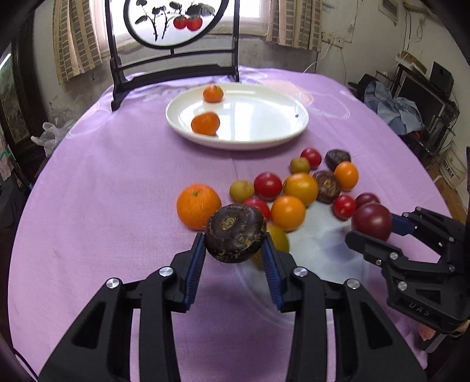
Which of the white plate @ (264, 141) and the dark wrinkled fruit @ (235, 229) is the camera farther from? The white plate is farther.
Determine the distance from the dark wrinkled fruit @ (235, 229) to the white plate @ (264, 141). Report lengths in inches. Just about 5.8 inches.
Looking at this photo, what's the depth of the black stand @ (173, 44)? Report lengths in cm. Its depth is about 33.2 centimetres.
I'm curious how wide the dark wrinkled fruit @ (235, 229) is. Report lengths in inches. roughly 1.5 inches
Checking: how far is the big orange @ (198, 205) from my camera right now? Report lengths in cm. The camera is 16.3 centimetres from the big orange @ (198, 205).
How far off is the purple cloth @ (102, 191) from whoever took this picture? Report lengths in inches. Around 8.1 inches.
